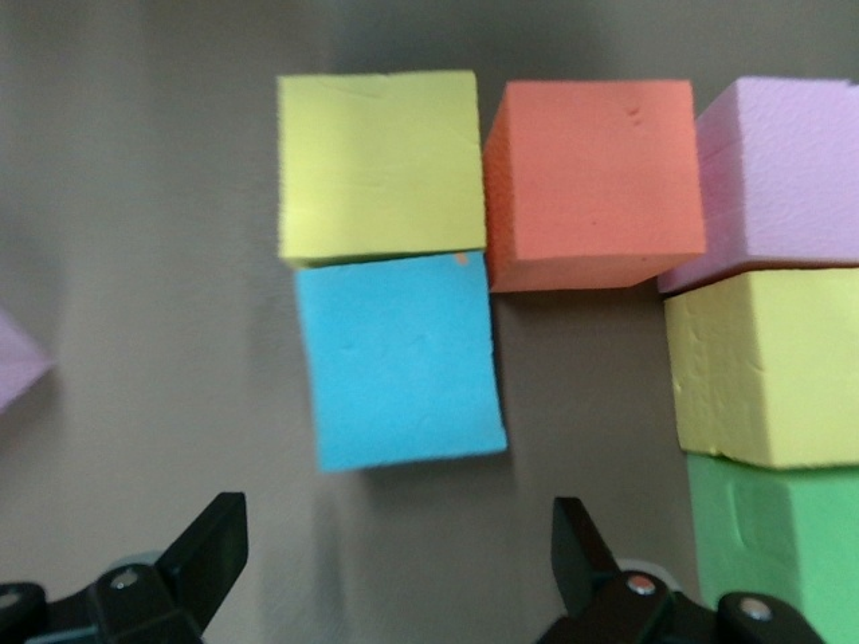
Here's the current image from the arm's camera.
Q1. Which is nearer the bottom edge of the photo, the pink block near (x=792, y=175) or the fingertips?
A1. the fingertips

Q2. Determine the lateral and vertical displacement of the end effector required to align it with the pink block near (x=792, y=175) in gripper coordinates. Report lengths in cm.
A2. right 12.4 cm / up 11.0 cm

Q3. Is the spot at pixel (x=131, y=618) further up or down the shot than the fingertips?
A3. down

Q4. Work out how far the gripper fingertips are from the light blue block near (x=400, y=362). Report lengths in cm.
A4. 5.2 cm

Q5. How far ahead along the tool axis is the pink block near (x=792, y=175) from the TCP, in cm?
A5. 0.9 cm

